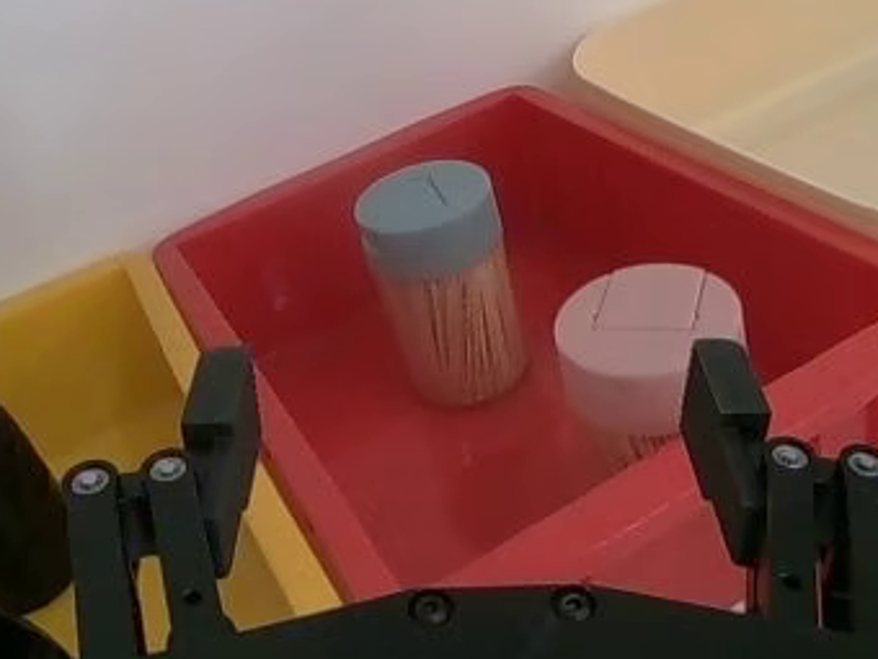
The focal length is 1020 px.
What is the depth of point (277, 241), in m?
0.434
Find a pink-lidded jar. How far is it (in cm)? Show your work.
Pixel: (626, 332)
Edge pixels: (568, 397), (739, 300)
Size in the image = √((739 − 568)² + (397 − 300)²) = 197 px
Physical size ≈ 6.0 cm
Distance from the camera = focal length × physical size ÷ size in the image = 1020 × 6.0 ÷ 197 = 31.1 cm
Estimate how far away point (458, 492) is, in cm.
36.3
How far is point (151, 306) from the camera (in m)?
0.388
